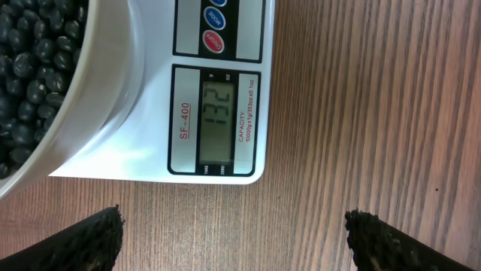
Along its own axes, the gripper should go toward the white bowl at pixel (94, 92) by five centimetres to the left and five centimetres up.
From the end effector fingertips to the scale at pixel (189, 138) it is seven centimetres.
